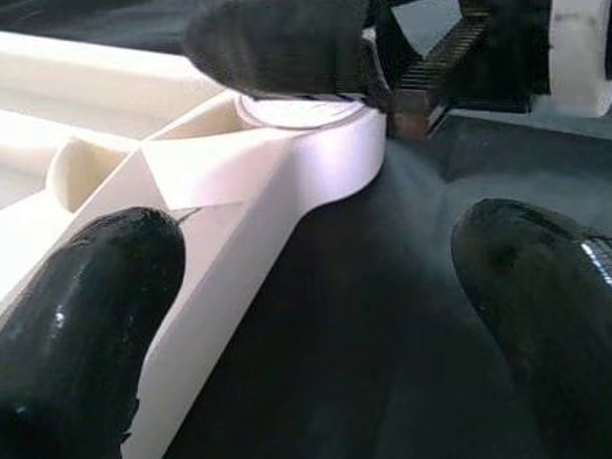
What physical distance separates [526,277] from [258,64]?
9.2cm

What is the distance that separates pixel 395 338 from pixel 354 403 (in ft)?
0.082

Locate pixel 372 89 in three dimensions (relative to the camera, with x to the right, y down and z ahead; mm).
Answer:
(16, -33, 131)

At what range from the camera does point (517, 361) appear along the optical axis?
0.086m

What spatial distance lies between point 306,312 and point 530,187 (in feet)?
0.321

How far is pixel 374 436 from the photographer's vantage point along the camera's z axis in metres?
0.153

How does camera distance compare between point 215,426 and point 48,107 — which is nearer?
point 215,426

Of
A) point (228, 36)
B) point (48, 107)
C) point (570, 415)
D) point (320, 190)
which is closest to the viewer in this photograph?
point (570, 415)

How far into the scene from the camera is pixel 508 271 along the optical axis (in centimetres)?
8.4

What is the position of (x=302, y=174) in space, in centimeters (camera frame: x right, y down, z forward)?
(-0.1, -1.9, 18.6)

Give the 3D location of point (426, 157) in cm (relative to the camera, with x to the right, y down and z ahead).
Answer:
(4.9, -2.9, 22.6)

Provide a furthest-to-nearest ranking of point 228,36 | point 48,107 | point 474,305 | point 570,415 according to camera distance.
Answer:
point 48,107 → point 228,36 → point 474,305 → point 570,415

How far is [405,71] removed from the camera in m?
0.128

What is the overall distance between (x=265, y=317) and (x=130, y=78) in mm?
115

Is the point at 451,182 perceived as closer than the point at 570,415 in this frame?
No

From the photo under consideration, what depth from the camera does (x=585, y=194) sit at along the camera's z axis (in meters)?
0.206

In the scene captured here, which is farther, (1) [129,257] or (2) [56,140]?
(2) [56,140]

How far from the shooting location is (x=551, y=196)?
0.207 metres

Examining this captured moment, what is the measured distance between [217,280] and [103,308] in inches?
3.60

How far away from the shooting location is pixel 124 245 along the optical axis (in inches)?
3.05

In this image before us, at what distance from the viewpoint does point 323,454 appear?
151mm

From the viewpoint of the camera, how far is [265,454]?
0.152 metres

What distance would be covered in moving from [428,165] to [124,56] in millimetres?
131
